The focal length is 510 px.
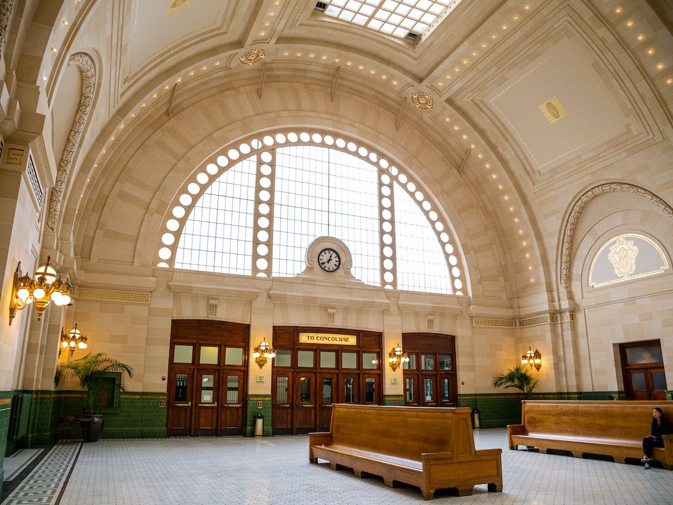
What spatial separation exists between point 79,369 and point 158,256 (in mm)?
4634

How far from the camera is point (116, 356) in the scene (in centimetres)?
1611

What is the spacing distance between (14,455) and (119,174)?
9.55 metres

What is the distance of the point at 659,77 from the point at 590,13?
2852 mm

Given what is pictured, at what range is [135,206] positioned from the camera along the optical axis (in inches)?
690

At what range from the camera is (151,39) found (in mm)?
13544

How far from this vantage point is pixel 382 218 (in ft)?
71.5

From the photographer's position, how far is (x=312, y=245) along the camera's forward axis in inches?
782

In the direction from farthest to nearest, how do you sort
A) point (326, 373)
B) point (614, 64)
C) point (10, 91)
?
point (326, 373) → point (614, 64) → point (10, 91)

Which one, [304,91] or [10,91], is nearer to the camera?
[10,91]

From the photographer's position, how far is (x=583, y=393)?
19998 mm

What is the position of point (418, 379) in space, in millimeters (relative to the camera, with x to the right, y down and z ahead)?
(3352, 5173, 20935)

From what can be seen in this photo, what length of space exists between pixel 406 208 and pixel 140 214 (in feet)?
36.4

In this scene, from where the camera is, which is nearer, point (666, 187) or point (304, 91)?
point (666, 187)

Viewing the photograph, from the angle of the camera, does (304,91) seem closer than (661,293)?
No

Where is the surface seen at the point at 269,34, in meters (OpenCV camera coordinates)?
(-2.32, -7.53, 17.60)

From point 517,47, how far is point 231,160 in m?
11.0

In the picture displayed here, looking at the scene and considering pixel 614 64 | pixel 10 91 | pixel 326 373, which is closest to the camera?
pixel 10 91

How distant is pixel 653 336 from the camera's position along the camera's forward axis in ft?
58.1

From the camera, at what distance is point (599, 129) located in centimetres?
1815

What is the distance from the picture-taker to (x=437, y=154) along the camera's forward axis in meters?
23.2

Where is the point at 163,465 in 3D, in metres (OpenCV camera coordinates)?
(-3.66, 4.49, 10.70)

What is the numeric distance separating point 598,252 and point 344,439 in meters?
14.1
